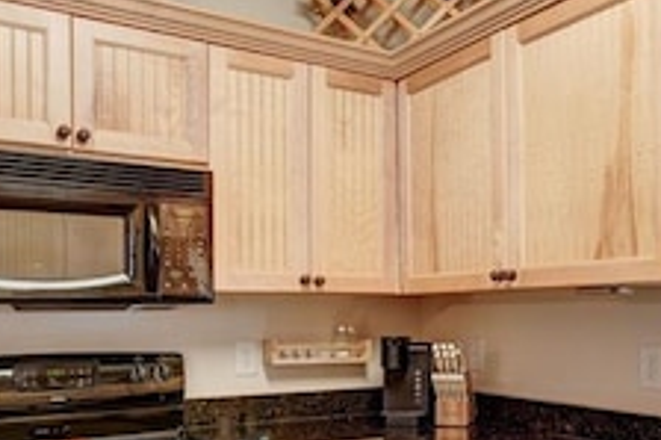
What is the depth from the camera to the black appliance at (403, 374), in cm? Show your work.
Edge pixels: (405, 336), (406, 422)
Actual span across the view ≈ 29.6 cm
Span in pixels = √((406 − 405)² + (422 − 336)²) = 86 px
Focal length ≈ 790 px
Depth = focal length × actual span / span in pixels = 790 × 29.6 / 86 = 271.9 cm
